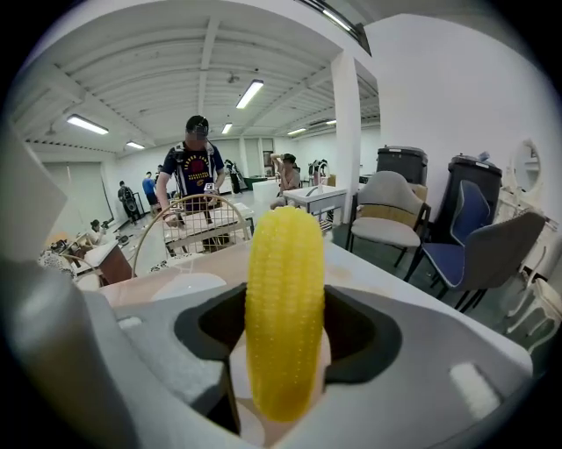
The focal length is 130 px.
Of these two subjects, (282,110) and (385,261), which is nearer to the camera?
(385,261)

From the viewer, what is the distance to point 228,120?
3.57 m

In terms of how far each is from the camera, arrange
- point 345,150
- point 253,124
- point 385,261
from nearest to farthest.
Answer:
point 385,261
point 345,150
point 253,124

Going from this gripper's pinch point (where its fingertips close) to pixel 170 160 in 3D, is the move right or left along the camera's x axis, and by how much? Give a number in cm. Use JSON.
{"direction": "left", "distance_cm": 93.9}

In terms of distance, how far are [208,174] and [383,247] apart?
6.184ft

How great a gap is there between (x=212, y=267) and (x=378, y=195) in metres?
1.11

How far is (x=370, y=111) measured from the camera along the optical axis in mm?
2879

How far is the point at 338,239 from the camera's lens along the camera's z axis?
1.45 m

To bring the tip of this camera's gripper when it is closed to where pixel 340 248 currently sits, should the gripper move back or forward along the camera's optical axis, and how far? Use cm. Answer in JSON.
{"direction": "forward", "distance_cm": 17.0}

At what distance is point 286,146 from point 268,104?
2410mm

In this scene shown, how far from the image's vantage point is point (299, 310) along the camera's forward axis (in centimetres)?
6.7

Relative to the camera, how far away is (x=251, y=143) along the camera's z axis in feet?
16.37

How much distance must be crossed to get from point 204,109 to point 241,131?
7.480 feet

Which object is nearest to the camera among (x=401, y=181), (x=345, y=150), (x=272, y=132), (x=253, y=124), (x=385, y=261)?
(x=401, y=181)

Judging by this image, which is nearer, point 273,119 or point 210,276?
point 210,276

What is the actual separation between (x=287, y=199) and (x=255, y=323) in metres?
1.62

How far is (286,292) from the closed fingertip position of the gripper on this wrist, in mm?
42

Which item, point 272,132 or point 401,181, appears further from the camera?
point 272,132

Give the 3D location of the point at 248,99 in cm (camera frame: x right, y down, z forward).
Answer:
(-69.1, -239.7, 203.8)

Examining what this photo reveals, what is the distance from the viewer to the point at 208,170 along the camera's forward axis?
1092 mm

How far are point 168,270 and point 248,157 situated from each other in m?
5.75

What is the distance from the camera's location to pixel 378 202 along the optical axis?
88.7 centimetres

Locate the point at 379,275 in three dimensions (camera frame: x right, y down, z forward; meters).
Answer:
(0.169, 0.099, 0.193)

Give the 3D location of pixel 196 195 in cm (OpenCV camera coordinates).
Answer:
(-39.3, -10.8, 52.6)

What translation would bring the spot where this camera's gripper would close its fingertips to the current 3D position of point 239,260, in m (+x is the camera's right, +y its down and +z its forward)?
(-0.088, 0.034, 0.160)

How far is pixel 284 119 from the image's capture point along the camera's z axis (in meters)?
4.18

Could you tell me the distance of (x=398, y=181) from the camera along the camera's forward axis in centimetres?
77.1
